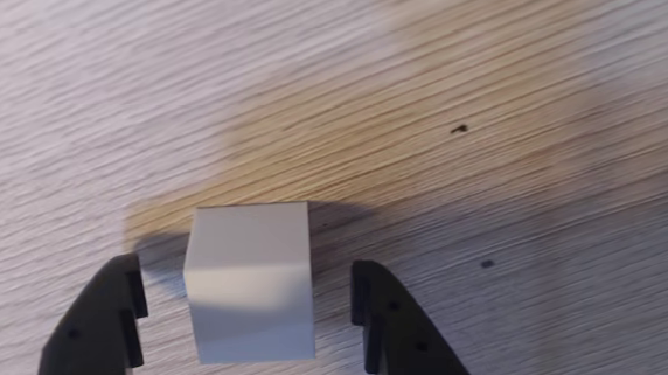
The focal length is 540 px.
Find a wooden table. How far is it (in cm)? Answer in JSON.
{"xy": [484, 97], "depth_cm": 12.0}
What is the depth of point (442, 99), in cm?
12.0
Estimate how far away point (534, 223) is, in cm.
13.3
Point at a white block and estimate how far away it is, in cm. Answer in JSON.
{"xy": [251, 283], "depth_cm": 10.7}
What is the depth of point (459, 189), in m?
0.129
